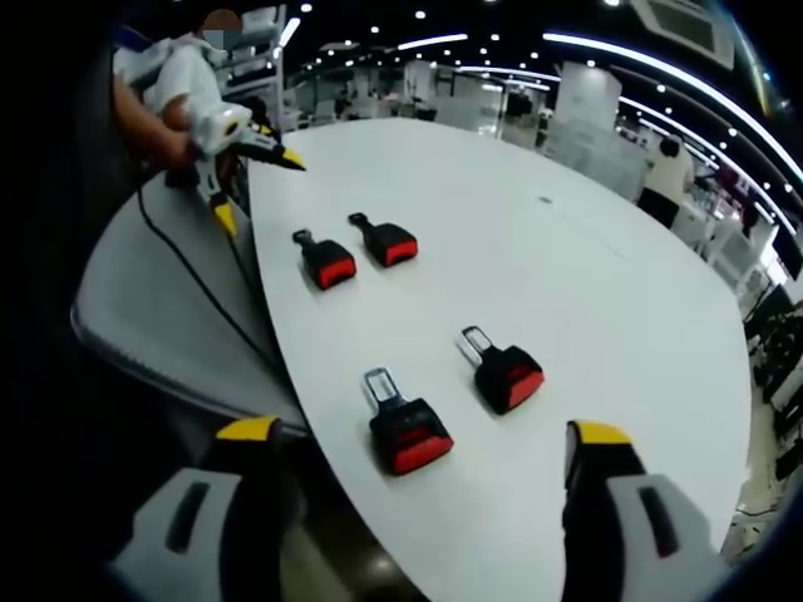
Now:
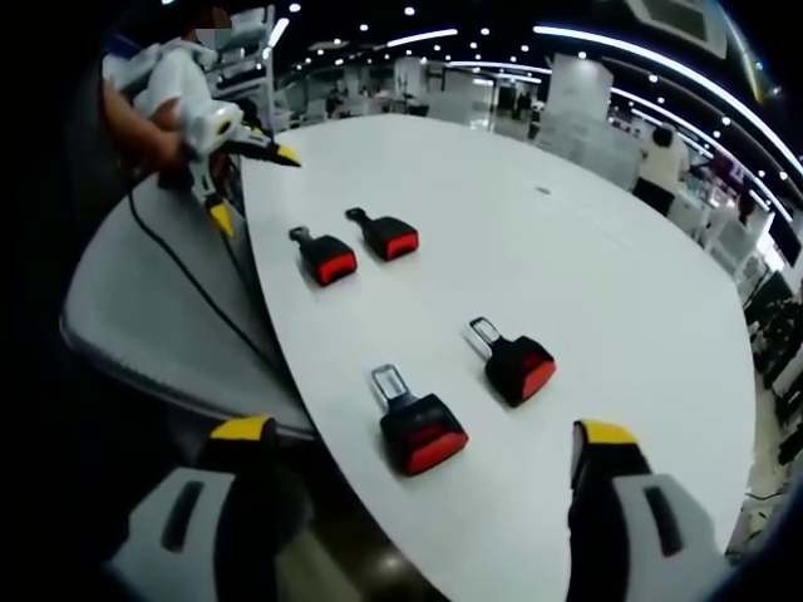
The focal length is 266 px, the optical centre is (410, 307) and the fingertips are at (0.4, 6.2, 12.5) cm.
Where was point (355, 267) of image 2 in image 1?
[354, 272]
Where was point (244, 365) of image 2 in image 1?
[244, 363]
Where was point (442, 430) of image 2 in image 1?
[427, 433]
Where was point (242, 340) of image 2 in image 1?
[243, 339]
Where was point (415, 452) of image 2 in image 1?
[402, 452]
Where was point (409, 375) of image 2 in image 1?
[400, 379]
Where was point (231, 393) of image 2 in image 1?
[232, 389]
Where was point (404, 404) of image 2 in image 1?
[394, 406]
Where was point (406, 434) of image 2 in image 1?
[393, 435]
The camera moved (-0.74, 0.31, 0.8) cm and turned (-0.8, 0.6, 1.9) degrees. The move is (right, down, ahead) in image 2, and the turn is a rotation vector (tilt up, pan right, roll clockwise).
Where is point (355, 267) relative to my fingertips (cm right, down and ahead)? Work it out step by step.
Same point in image 1: (354, 272)
Lens distortion: small
Without the rotation = (354, 272) rotated by (0.8, -0.6, -1.9) degrees = (350, 270)
Disparity in x = 350 - 355 = -5 px, too small to triangulate
Depth: about 29.4 cm
Right of the camera = (x - centre x) * depth / focal length = (355 - 410) * 29.4 / 266 = -6.1 cm
Down from the camera = (y - centre y) * depth / focal length = (267 - 307) * 29.4 / 266 = -4.4 cm
From the fingertips = (right, down, depth) - fingertips = (-6.1, -4.4, 29.4) - (0.4, 6.2, 12.5) = (-6.5, -10.6, 16.9) cm
Is that point where the fingertips would close? no
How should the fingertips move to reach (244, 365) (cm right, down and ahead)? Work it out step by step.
Same point in image 1: (244, 363)
Lens distortion: too large to triangulate
Depth: about 18.2 cm
Right of the camera: about -13.5 cm
Down from the camera: about 4.7 cm
From the fingertips = (right, down, depth) - fingertips = (-13.5, 4.7, 18.2) - (0.4, 6.2, 12.5) = (-13.9, -1.5, 5.7) cm
Is that point where the fingertips would close? no
